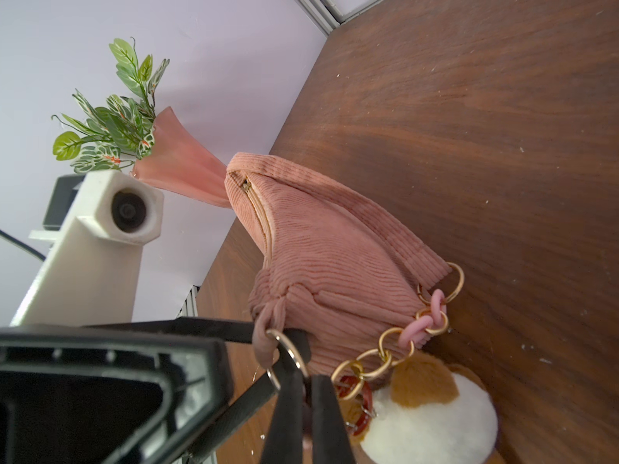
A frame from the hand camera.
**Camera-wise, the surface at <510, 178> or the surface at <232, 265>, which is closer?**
The surface at <510, 178>.

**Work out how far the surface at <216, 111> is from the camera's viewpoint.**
Roughly 24.4 in.

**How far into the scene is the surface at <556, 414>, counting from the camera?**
Roughly 5.3 in.

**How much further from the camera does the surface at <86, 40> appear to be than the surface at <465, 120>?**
Roughly 9.3 in.

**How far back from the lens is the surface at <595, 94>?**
Roughly 7.0 in.

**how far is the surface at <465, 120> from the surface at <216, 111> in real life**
Roughly 21.8 in.

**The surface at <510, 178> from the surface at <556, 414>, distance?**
Roughly 5.4 in.

